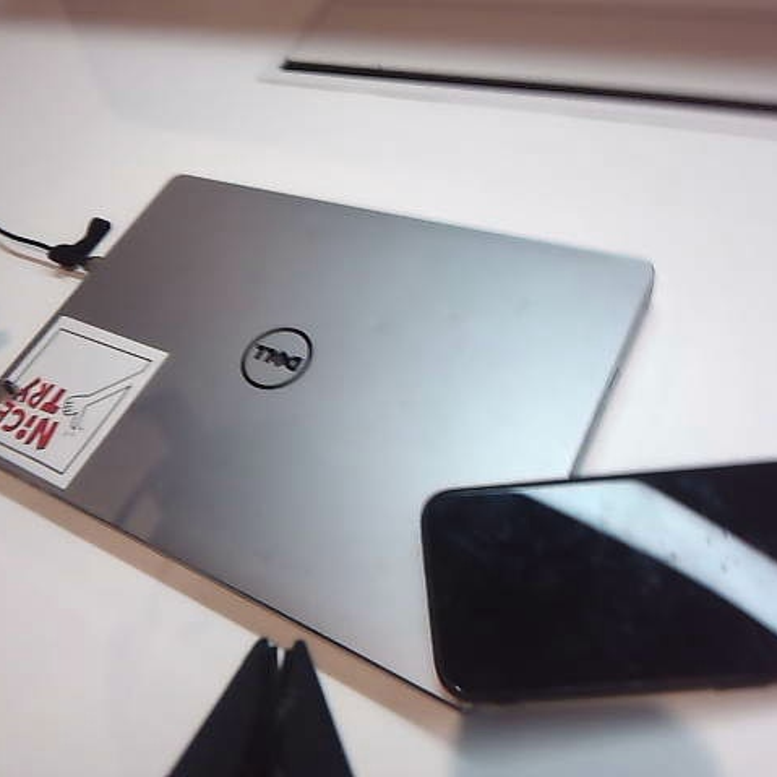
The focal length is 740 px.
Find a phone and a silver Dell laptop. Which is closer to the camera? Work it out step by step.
Phone: pixel (691, 578), depth ≈ 27.3 cm
Silver Dell laptop: pixel (334, 364), depth ≈ 37.7 cm
Compare the depths: 27.3 < 37.7
Answer: phone
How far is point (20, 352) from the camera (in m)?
0.478
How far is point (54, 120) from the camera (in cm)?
64.2
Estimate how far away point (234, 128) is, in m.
0.561
